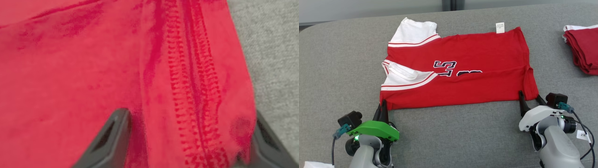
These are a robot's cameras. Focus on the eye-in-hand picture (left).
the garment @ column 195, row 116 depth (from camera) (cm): 9
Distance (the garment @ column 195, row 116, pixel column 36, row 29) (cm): 10
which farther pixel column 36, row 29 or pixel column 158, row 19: pixel column 36, row 29
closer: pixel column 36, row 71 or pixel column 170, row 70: pixel column 170, row 70
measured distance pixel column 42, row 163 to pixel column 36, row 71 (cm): 5
